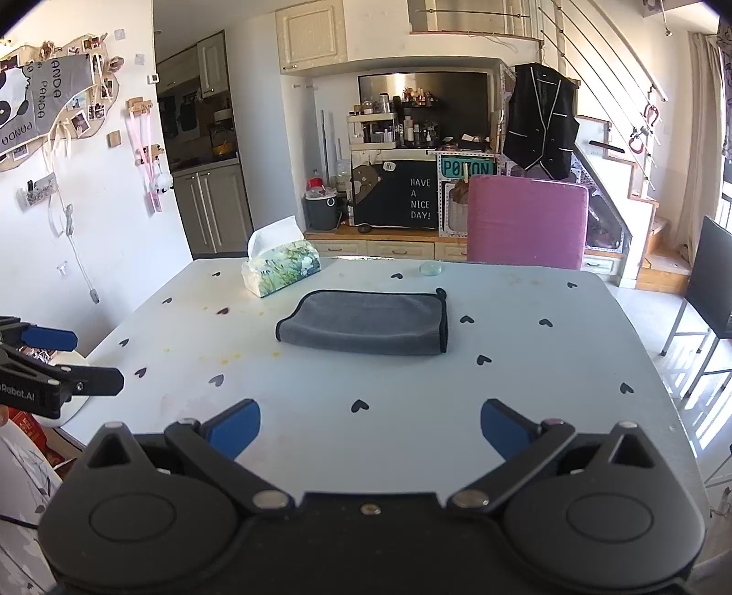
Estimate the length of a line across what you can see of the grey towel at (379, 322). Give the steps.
Real span ≈ 30.1 cm
Endpoints: (277, 324), (447, 321)
Span in the image = √((447 − 277)² + (324 − 321)²) = 170 px
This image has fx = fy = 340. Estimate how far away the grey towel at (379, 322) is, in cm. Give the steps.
Distance = focal length × real span / span in the image = 340 × 30.1 / 170 = 60.2 cm
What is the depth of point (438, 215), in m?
2.197
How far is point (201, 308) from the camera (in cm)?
73.5
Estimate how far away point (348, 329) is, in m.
0.607
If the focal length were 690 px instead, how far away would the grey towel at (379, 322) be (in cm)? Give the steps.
Distance = focal length × real span / span in the image = 690 × 30.1 / 170 = 122.2 cm
